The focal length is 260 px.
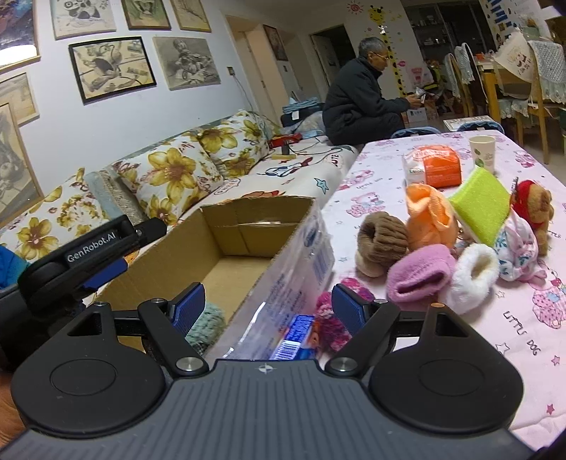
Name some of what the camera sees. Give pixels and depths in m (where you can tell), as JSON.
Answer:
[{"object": "paper cup", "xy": [483, 154], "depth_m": 0.364}, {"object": "man", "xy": [364, 96], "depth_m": 1.198}, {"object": "orange tissue pack", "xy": [435, 165], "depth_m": 0.404}, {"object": "pink-patterned tablecloth", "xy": [531, 318]}, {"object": "small bear toy", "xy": [534, 209]}, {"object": "green sponge", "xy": [481, 205]}]

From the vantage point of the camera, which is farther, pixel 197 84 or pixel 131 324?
pixel 197 84

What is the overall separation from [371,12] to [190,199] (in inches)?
143.48

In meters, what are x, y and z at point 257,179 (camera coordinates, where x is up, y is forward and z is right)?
(0.205, 1.206, -0.050)

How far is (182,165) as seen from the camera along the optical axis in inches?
44.92

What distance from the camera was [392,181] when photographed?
515mm

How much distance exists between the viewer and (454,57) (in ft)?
4.727

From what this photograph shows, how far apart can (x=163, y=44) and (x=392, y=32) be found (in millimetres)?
3080

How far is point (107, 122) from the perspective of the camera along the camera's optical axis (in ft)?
3.580

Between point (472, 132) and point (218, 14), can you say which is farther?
point (218, 14)

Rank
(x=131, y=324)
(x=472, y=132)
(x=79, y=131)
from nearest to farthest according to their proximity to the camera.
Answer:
1. (x=131, y=324)
2. (x=472, y=132)
3. (x=79, y=131)

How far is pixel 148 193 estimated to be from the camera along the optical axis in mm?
1036

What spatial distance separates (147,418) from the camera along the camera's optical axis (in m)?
0.036

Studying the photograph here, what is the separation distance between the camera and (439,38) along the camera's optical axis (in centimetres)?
250.4

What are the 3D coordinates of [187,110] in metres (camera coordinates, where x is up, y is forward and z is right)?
(0.732, 1.520, -0.519)

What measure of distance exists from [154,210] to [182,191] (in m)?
0.155

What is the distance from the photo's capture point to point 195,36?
153.4 cm

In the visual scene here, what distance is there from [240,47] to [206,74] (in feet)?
2.503
